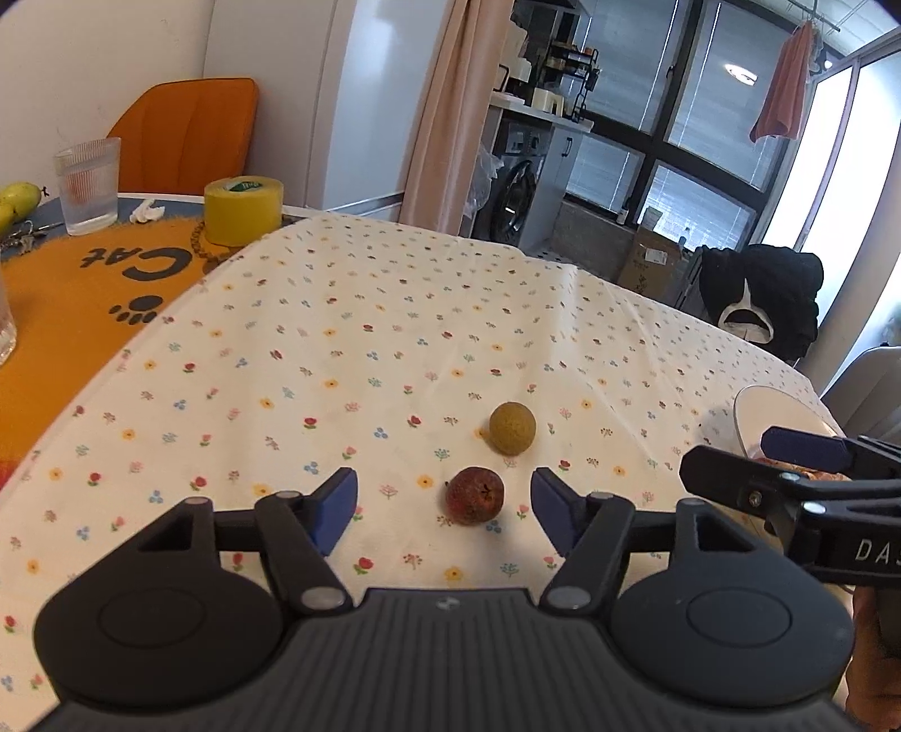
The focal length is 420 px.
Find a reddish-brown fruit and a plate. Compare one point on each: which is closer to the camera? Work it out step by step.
Reddish-brown fruit: at (473, 499), depth ~ 17.3 cm
Plate: at (761, 407), depth ~ 27.3 cm
Depths: 17.3 < 27.3
Answer: reddish-brown fruit
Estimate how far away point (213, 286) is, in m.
0.258
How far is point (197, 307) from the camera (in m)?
0.241
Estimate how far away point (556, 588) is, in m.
0.062
